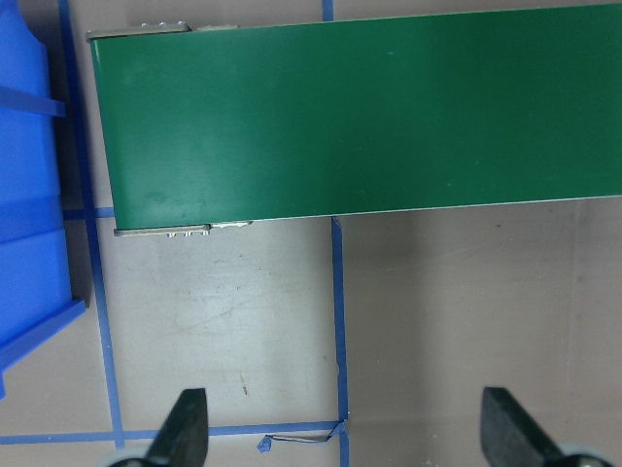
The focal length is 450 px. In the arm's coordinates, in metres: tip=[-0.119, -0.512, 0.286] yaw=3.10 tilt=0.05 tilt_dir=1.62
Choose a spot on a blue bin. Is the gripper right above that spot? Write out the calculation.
Blue bin: at (37, 306)
Where the gripper would land: (324, 247)
Offset right in the picture ~ -0.247 m
Offset up in the picture ~ -0.036 m
Picture right, in the arm's axes = (cos(yaw), sin(yaw)) = (cos(3.10), sin(3.10)) = (-0.999, 0.042)
Picture up, in the arm's axes = (-sin(yaw), cos(yaw)) = (-0.042, -0.999)
Move = offset right * picture right + offset up * picture up = -0.247 * (-0.999, 0.042) + (-0.036) * (-0.042, -0.999) = (0.248, 0.026) m
Target = tip + move = (-0.119, -0.512) + (0.248, 0.026) = (0.129, -0.486) m
Distance to move = sqrt(0.248**2 + 0.026**2) = 0.249 m
Lined up (within 0.02 m)? 0.249 >= 0.02, so no
